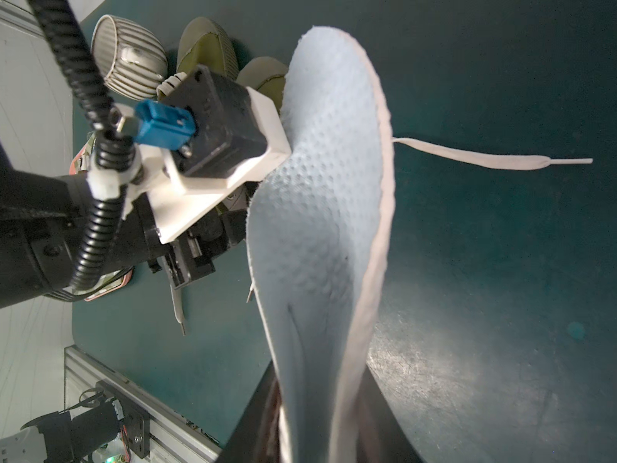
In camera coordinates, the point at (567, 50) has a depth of 0.178 m.
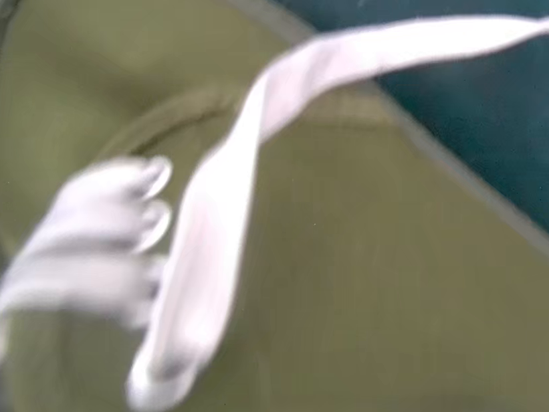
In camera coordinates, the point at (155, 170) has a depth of 0.094 m.
